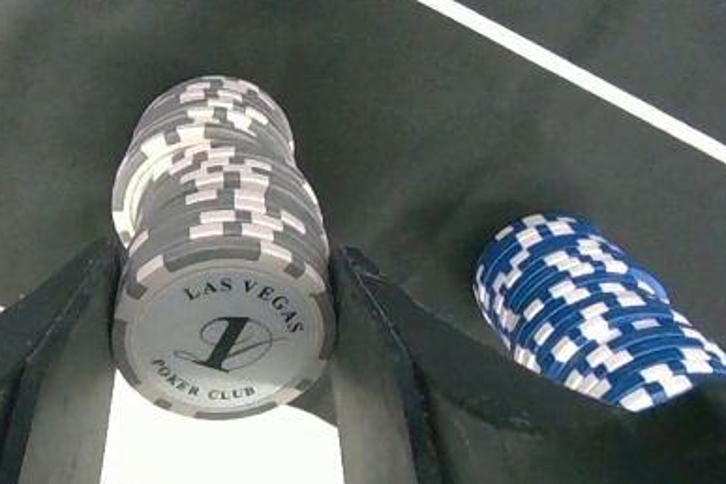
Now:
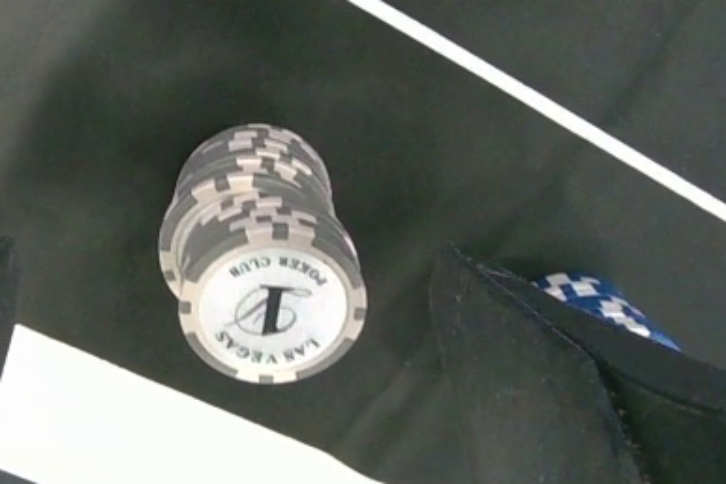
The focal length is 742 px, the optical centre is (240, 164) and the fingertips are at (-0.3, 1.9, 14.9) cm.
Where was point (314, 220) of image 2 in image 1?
[268, 171]
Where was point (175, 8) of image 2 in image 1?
out of view
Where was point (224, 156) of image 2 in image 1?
[175, 109]
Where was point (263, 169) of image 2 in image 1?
[215, 119]
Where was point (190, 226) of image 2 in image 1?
[142, 182]
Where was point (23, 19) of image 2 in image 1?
out of view
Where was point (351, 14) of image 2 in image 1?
out of view
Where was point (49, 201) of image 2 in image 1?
[3, 170]
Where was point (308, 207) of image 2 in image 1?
[263, 155]
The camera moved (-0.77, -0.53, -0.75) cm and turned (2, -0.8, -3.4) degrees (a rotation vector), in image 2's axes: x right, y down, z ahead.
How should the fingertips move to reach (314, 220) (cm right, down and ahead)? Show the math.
Same point in image 1: (268, 171)
Lens distortion: small
Corrected for the turn = (268, 171) rotated by (-2, 0.8, 3.4) degrees = (277, 199)
Shift in x = 277 − 314 = -37 px
Pixels from centre = 277 − 240 = 37 px
Depth = (focal length × move right − pixels from centre × move ahead) / shift = (742 × (-0.77) − 37 × (-0.75)) / (-37) = (-571.34 − (-27.75)) / (-37) = -543.59 / (-37) = 14.7 cm
Right of the camera = (x − centre x) × depth / focal length = (314 − 240) × 14.7 / 742 = 1.5 cm
Down from the camera = (y − centre y) × depth / focal length = (220 − 164) × 14.7 / 742 = 1.1 cm
Offset = (right, down, depth) − fingertips = (1.5, 1.1, 14.7) − (-0.3, 1.9, 14.9) = (1.8, -0.8, -0.2) cm
Between the fingers? yes
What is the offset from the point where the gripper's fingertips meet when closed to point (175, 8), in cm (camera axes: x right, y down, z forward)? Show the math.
Same point in image 1: out of view, so can't triangulate
Depth ≈ 17.9 cm
Right of the camera = (x − centre x) × depth / focal length = (175 − 240) × 17.9 / 742 = -1.6 cm
Down from the camera = (y − centre y) × depth / focal length = (8 − 164) × 17.9 / 742 = -3.8 cm
Offset = (right, down, depth) − fingertips = (-1.6, -3.8, 17.9) − (-0.3, 1.9, 14.9) = (-1.3, -5.7, 3.0) cm
Between the fingers? no
